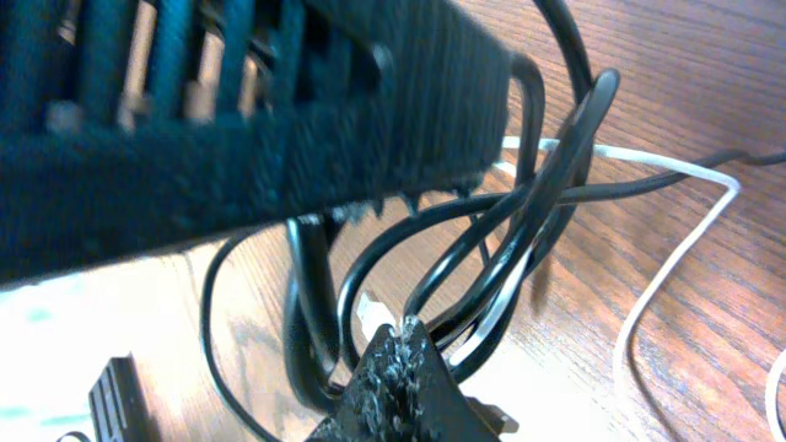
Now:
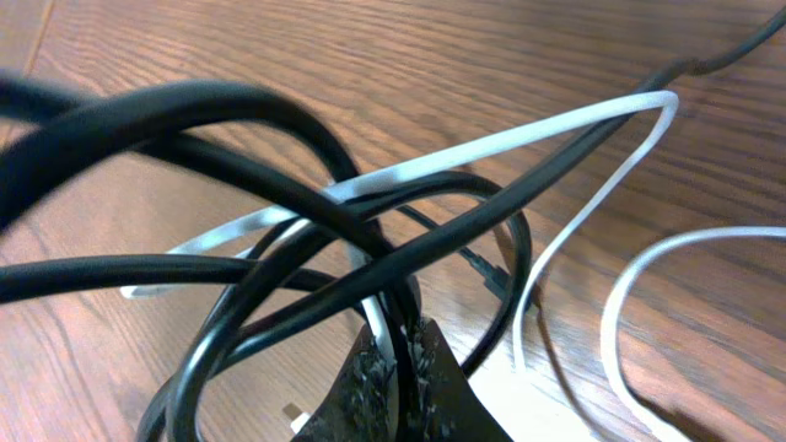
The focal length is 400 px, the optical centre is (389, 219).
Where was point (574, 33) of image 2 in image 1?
[707, 121]
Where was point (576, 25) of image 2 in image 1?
[711, 114]
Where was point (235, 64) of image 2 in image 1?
hidden
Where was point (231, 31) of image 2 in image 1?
hidden
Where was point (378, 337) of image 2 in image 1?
moved
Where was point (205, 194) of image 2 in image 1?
hidden
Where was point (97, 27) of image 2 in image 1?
hidden
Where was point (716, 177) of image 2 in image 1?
out of view
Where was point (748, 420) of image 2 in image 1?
out of view
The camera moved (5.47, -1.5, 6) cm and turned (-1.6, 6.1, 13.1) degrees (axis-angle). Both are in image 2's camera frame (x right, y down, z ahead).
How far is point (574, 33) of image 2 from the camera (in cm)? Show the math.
Match in image 1: (707, 121)
Lens distortion: small
Without the rotation = (707, 121) rotated by (1.6, -6.1, -13.1) degrees = (617, 56)
Disparity in x = 617 - 574 = 43 px
Pixels from centre = 617 - 389 = 228 px
Depth = (focal length * move right - pixels from centre * move ahead) / disparity = (400 * 5.47 - 228 * 6) / 43 = (2188 - 1368) / 43 = 820 / 43 = 19.1 cm
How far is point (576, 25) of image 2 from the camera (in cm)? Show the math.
Match in image 1: (711, 114)
Lens distortion: small
Without the rotation = (711, 114) rotated by (1.6, -6.1, -13.1) degrees = (619, 48)
Disparity in x = 619 - 576 = 43 px
Pixels from centre = 619 - 389 = 230 px
Depth = (focal length * move right - pixels from centre * move ahead) / disparity = (400 * 5.47 - 230 * 6) / 43 = (2188 - 1380) / 43 = 808 / 43 = 18.8 cm
